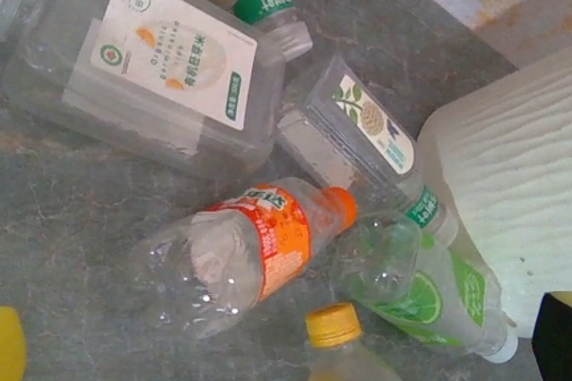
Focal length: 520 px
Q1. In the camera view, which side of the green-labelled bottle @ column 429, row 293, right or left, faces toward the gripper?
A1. Left

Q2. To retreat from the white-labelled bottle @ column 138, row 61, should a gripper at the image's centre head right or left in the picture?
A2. Right

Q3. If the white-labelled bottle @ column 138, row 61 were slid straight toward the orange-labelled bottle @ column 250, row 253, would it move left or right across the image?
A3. Right

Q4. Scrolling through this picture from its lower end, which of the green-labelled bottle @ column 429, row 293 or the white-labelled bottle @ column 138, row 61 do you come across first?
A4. The green-labelled bottle

